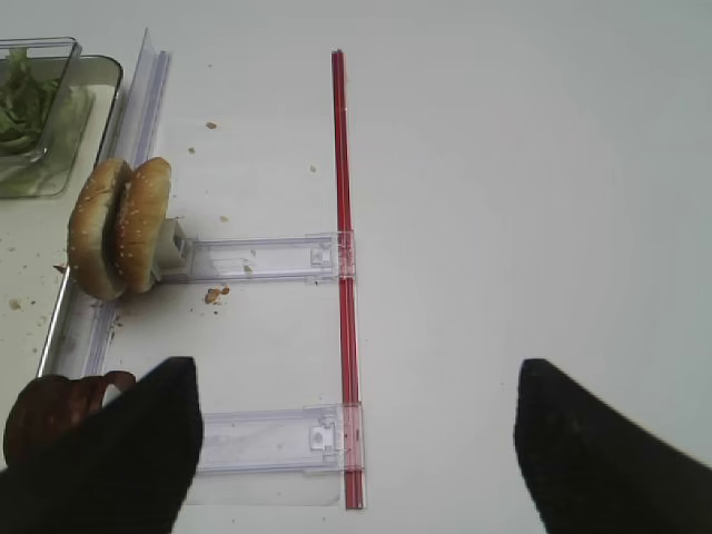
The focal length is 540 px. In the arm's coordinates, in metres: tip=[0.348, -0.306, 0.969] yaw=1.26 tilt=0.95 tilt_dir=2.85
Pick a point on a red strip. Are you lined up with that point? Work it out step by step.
Red strip: pixel (349, 361)
Where the gripper would land if it went straight down: (365, 522)
Error right in the picture ≈ -0.010 m
Error up in the picture ≈ 0.093 m
Picture right, in the arm's axes = (cos(yaw), sin(yaw)) = (cos(1.26), sin(1.26)) = (0.306, 0.952)
Picture up, in the arm's axes = (-sin(yaw), cos(yaw)) = (-0.952, 0.306)
Move = error right · picture right + error up · picture up = -0.010 · (0.306, 0.952) + 0.093 · (-0.952, 0.306) = (-0.092, 0.019) m
New position = tip + move = (0.348, -0.306) + (-0.092, 0.019) = (0.256, -0.287) m
Distance to move = √((-0.092)² + 0.019²) = 0.094 m
Lined up (within 0.02 m)? 0.094 ≥ 0.02, so no
